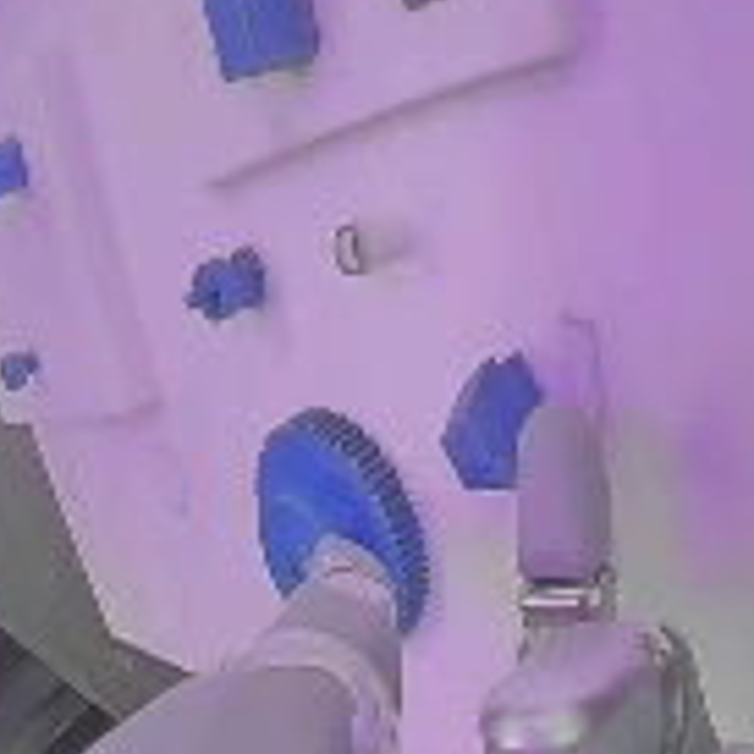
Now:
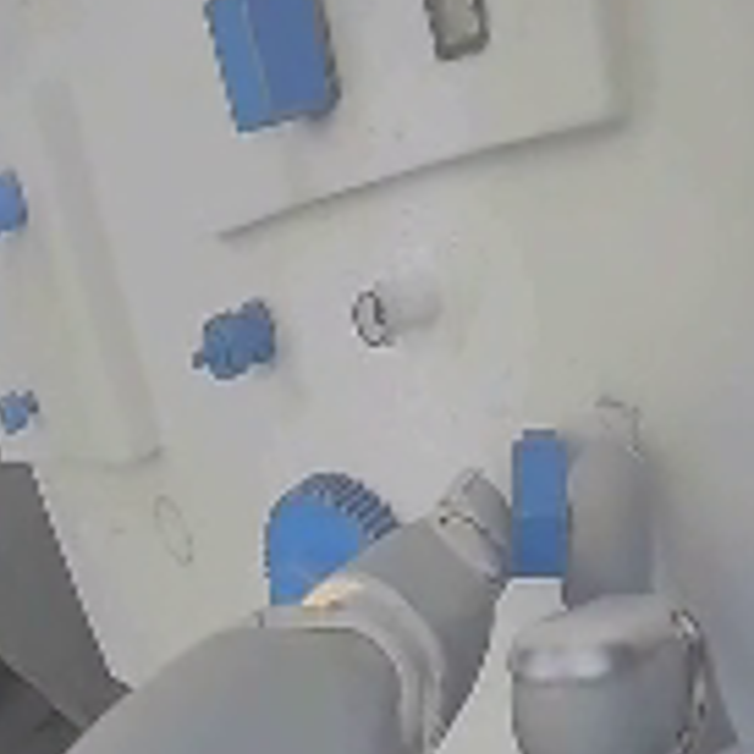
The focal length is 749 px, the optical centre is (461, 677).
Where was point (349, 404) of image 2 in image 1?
[332, 337]
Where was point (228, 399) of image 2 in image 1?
[219, 341]
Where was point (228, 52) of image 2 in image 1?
[215, 9]
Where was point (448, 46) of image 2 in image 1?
out of view
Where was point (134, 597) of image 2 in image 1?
[132, 548]
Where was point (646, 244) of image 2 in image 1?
[600, 170]
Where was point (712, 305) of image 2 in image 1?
[662, 223]
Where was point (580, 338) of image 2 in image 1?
[543, 262]
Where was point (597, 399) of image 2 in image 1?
[560, 316]
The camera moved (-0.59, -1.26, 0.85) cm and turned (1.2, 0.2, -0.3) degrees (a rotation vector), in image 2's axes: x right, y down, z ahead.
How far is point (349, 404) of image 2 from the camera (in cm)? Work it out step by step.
Same point in image 1: (332, 337)
Lens distortion: too large to triangulate
Depth by eye ~ 17.6 cm
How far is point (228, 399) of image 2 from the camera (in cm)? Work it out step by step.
Same point in image 1: (219, 341)
Lens distortion: too large to triangulate
Depth by eye ~ 20.5 cm
